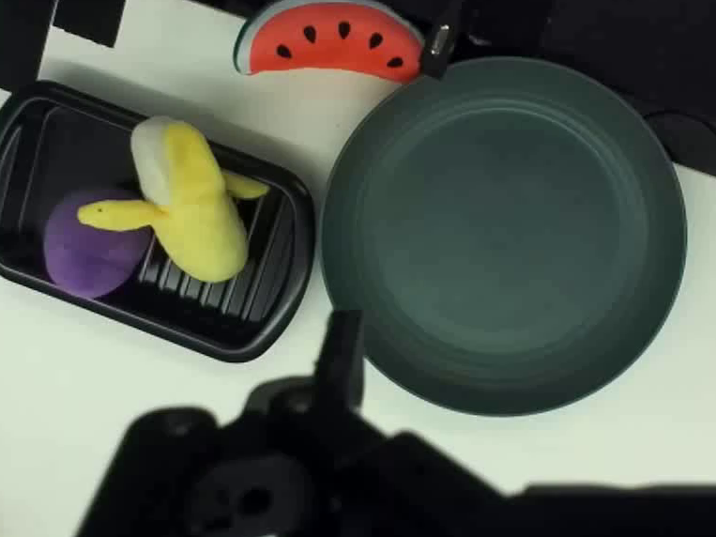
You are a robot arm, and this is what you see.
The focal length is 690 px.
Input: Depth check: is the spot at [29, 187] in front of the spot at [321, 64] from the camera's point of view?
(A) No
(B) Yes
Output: (A)
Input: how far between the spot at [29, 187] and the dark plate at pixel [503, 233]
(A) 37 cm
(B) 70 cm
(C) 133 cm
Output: (A)
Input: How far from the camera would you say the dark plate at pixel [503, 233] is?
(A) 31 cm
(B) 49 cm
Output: (B)
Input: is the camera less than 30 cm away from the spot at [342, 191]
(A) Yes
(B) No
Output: (B)
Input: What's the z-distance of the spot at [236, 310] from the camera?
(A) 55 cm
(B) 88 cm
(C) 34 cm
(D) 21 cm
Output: (A)
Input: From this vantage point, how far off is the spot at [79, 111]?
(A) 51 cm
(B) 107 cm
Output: (A)
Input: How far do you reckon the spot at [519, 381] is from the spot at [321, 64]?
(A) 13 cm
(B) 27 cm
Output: (B)
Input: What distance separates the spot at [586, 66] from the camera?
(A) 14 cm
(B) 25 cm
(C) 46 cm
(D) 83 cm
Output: (C)
